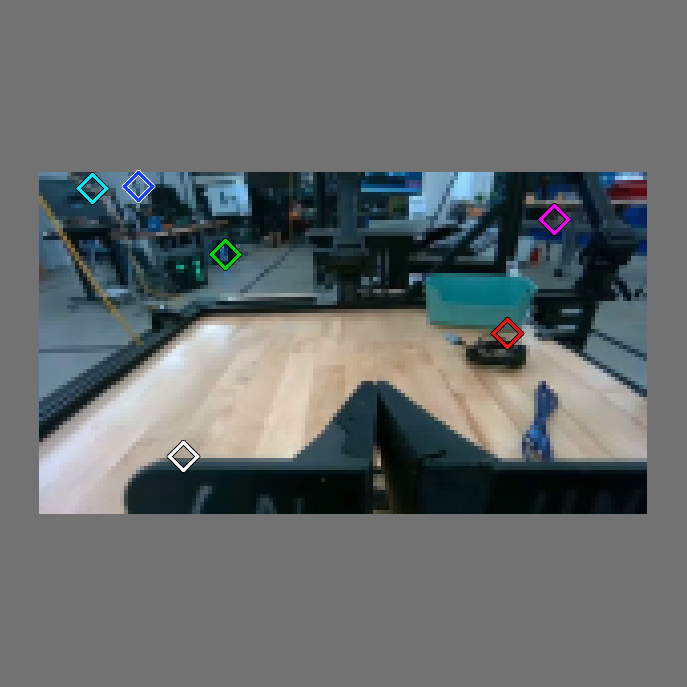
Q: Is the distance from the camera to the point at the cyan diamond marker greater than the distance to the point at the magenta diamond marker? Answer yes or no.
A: no
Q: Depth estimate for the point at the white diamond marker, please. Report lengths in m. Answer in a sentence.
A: It's 0.32 m away.
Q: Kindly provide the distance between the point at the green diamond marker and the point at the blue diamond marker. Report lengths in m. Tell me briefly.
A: Close to 1.58 m.
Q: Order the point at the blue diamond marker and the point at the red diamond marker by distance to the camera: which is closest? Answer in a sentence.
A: The nearer one is the point at the red diamond marker.
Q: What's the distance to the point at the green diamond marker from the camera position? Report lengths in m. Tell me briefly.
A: Somewhere near 5.65 m.
